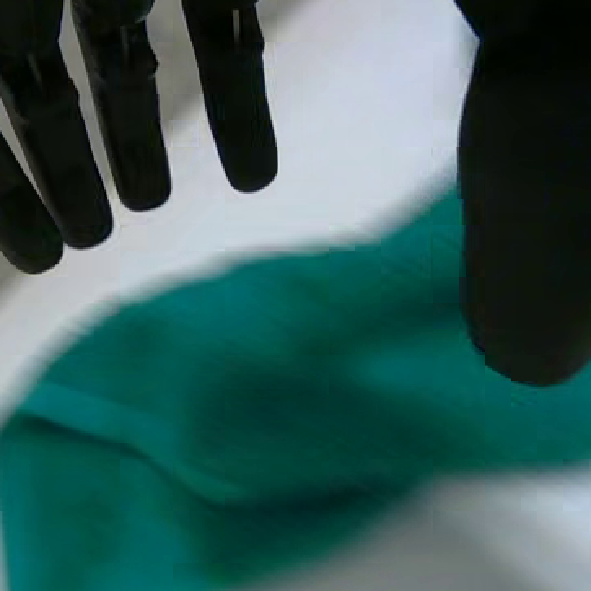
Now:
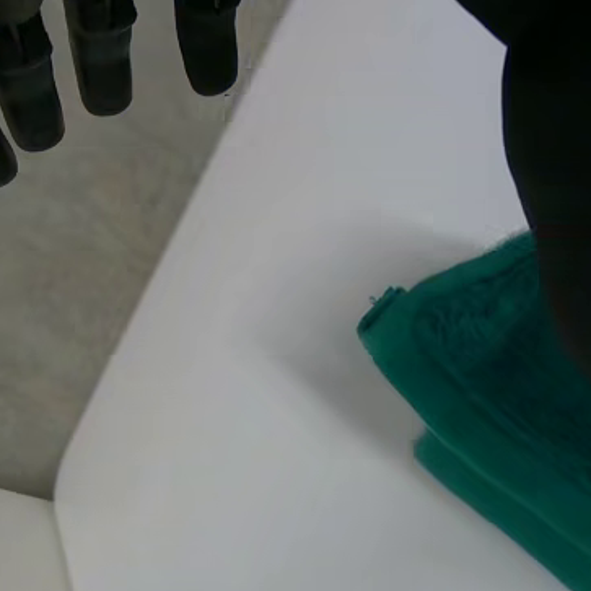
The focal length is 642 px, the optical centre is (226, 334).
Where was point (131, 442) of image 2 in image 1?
out of view
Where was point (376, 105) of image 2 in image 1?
[126, 279]
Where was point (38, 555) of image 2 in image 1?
out of view
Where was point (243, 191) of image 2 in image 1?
[28, 308]
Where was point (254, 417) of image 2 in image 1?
out of view
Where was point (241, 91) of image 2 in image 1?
hidden
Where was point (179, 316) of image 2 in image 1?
out of view
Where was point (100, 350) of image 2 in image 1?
out of view
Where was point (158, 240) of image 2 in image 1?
out of view
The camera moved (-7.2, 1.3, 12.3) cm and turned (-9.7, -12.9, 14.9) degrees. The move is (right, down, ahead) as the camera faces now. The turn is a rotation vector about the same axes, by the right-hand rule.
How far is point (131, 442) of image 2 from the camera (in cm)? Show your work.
In image 1: out of view, so can't triangulate
Depth ≈ 47.7 cm
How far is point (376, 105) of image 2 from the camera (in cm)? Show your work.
In image 1: (126, 279)
Lens distortion: small
Corrected for the turn = (126, 279) rotated by (9.7, 12.9, -14.9) degrees = (244, 178)
Parallax in x = 244 − 376 = -132 px
Pixels from centre = 244 − 226 = 18 px
Depth = (focal length × move right − pixels from centre × move ahead) ÷ parallax = (642 × (-7.2) − 18 × 12.3) ÷ (-132) = (-4622.4 − 221.4) ÷ (-132) = -4843.8 ÷ (-132) = 36.7 cm
